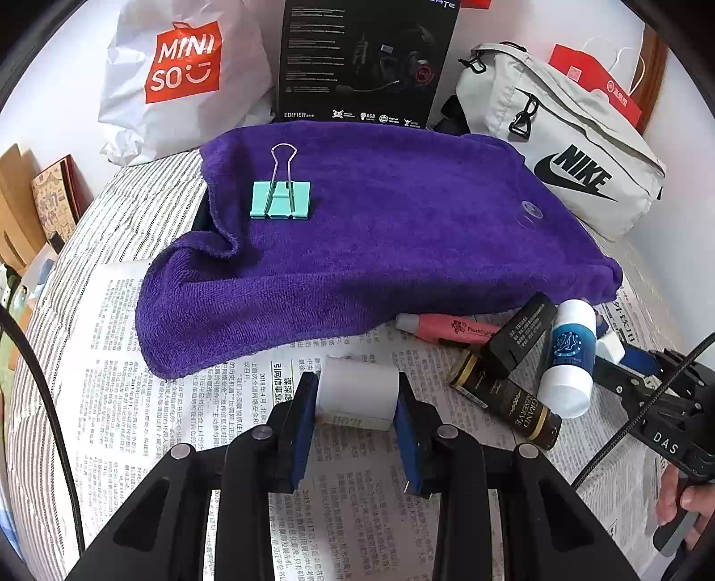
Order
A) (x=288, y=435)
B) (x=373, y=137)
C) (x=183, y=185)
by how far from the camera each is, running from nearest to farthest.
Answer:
(x=288, y=435) < (x=183, y=185) < (x=373, y=137)

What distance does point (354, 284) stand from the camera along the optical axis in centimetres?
12.0

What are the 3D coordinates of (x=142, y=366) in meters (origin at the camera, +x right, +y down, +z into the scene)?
(-0.116, 0.031, 0.116)

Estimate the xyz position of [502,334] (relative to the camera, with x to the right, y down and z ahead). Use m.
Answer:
(0.079, 0.013, 0.130)

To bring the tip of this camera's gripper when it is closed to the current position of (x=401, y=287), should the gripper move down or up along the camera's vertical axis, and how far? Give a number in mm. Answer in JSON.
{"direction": "up", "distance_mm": 45}

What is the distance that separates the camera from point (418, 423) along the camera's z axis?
8.1 cm

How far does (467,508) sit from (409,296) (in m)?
0.100

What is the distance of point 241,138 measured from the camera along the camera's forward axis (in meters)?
0.206

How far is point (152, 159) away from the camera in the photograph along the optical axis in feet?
0.765

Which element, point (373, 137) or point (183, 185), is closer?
point (183, 185)

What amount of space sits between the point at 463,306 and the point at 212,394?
0.142 metres

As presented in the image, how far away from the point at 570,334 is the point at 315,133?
27.2cm

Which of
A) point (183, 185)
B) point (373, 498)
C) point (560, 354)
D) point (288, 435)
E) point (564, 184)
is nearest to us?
point (288, 435)

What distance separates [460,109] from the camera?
33.4 cm

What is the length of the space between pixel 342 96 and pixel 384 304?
31.3 cm

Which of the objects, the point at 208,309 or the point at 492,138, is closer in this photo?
the point at 208,309

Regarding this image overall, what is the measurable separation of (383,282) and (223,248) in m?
0.089

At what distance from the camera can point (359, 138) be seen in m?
0.239

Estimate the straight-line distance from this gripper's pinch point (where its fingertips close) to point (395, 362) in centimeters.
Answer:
2.5

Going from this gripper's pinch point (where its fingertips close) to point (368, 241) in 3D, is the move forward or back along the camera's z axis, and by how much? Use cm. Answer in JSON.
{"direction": "forward", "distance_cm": 4.9}

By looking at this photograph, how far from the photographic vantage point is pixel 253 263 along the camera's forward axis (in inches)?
6.15

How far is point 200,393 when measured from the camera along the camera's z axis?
11.6cm

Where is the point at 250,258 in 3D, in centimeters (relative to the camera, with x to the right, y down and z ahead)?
(-6.3, -3.2, 15.7)

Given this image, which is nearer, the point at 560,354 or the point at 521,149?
the point at 560,354

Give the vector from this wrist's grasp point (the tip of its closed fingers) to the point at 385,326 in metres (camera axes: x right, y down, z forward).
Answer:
(0.018, -0.026, 0.020)

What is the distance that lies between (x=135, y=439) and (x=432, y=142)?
358mm

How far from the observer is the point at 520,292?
0.490 feet
